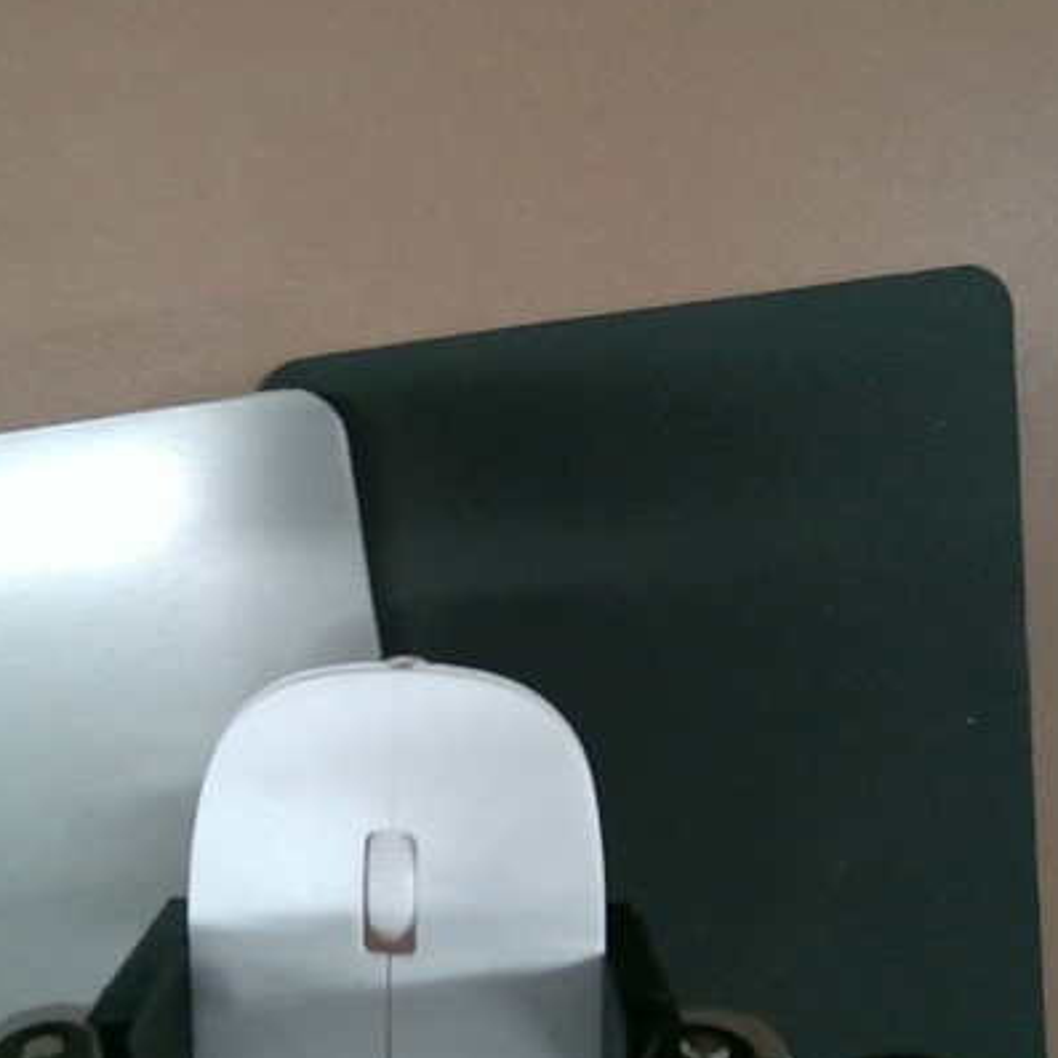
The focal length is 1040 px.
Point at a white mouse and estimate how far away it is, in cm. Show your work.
Position in the image: (398, 851)
Edge pixels: (190, 942), (603, 942)
Size in the image = 603 - 190 = 413 px
True size ≈ 5.4 cm
Depth = focal length · true size / size in the image = 1040 · 5.4 / 413 = 13.6 cm
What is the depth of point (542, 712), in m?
0.139
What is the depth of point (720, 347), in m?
0.216
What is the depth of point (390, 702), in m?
0.137
